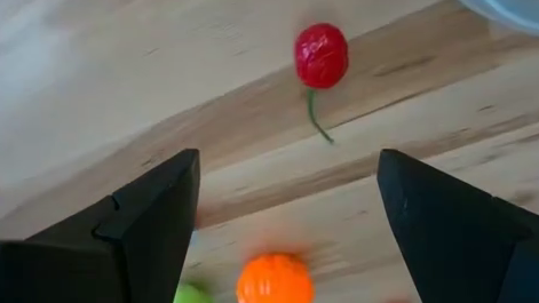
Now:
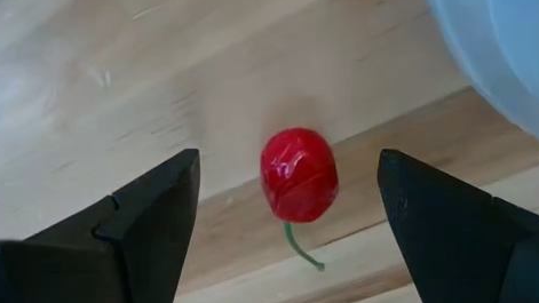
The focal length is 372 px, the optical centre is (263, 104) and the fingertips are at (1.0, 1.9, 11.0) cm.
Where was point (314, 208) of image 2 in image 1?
[333, 77]
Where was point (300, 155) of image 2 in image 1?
[324, 39]
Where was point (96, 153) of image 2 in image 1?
[175, 41]
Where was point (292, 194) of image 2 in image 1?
[314, 64]
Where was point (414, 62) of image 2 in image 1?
out of view
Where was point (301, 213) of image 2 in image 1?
[324, 80]
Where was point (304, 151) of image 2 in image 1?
[325, 40]
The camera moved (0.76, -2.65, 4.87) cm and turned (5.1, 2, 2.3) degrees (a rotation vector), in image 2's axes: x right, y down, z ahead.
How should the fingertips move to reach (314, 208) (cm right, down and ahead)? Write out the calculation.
Match in image 1: (333, 77)
Lens distortion: small
Corrected for the turn = (333, 77) rotated by (-5.1, -2, -2.3) degrees = (319, 108)
Shift in y = 108 − 208 = -100 px
Pixels from centre = 108 − 104 = 4 px
Depth = (focal length × move down − pixels from centre × move ahead) ÷ shift = (372 × (-2.65) − 4 × 4.87) ÷ (-100) = (-985.8 − 19.48) ÷ (-100) = -1005.28 ÷ (-100) = 10.1 cm
Right of the camera = (x − centre x) × depth ÷ focal length = (314 − 263) × 10.1 ÷ 372 = 1.4 cm
Down from the camera = (y − centre y) × depth ÷ focal length = (208 − 104) × 10.1 ÷ 372 = 2.8 cm
From the fingertips = (right, down, depth) − fingertips = (1.4, 2.8, 10.1) − (1.0, 1.9, 11.0) = (0.4, 0.9, -0.9) cm
Between the fingers? yes
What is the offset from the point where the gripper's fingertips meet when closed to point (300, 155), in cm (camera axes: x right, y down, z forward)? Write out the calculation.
Match in image 1: (324, 39)
Lens distortion: small
Corrected for the turn = (324, 39) rotated by (-5.1, -2, -2.3) degrees = (308, 71)
Shift in y = 71 − 155 = -84 px
Pixels from centre = 71 − 104 = -33 px
Depth = (focal length × move down − pixels from centre × move ahead) ÷ shift = (372 × (-2.65) − (-33) × 4.87) ÷ (-84) = (-985.8 − (-160.71)) ÷ (-84) = -825.09 ÷ (-84) = 9.8 cm
Right of the camera = (x − centre x) × depth ÷ focal length = (300 − 263) × 9.8 ÷ 372 = 1.0 cm
Down from the camera = (y − centre y) × depth ÷ focal length = (155 − 104) × 9.8 ÷ 372 = 1.3 cm
From the fingertips = (right, down, depth) − fingertips = (1.0, 1.3, 9.8) − (1.0, 1.9, 11.0) = (0.0, -0.6, -1.2) cm
Between the fingers? yes
